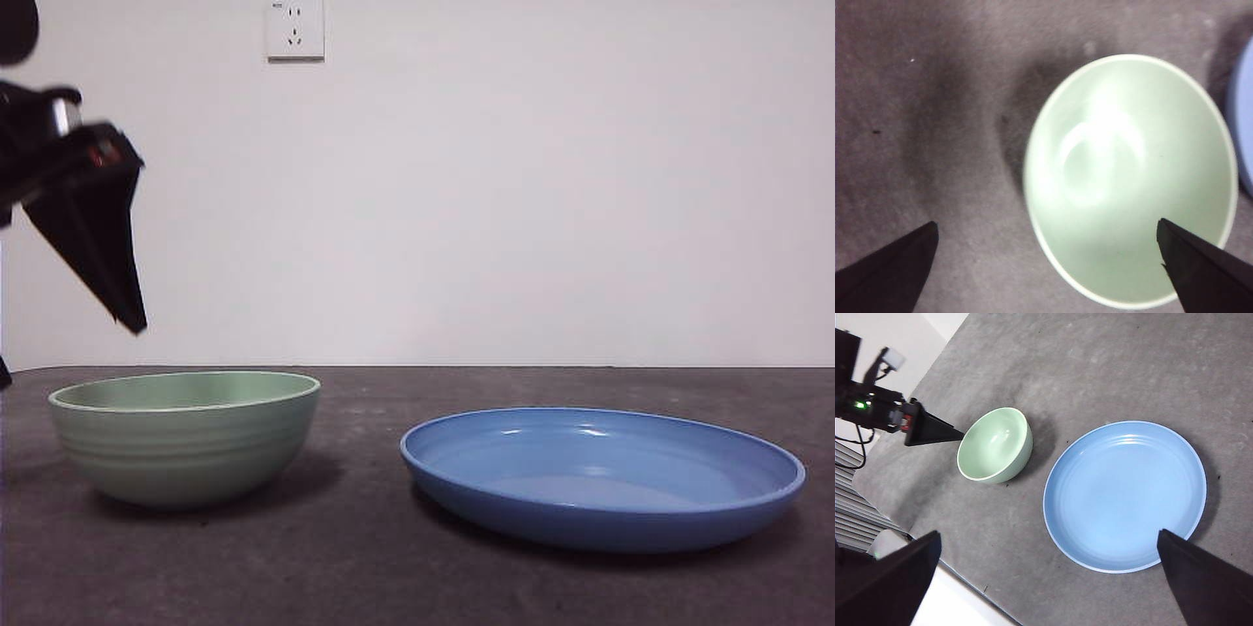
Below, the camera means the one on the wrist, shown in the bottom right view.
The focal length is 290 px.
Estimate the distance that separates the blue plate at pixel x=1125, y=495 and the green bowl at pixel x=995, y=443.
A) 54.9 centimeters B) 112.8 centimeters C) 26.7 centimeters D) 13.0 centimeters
C
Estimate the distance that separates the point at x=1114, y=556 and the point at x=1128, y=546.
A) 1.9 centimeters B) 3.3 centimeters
A
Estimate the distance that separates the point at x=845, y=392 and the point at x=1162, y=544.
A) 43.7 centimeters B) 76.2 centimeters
A
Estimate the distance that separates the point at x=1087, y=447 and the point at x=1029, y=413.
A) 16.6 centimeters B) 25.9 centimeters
A
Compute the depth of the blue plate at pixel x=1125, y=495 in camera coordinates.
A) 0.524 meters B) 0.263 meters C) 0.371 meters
C
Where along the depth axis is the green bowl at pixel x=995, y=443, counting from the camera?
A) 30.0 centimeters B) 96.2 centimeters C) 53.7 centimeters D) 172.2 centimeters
C
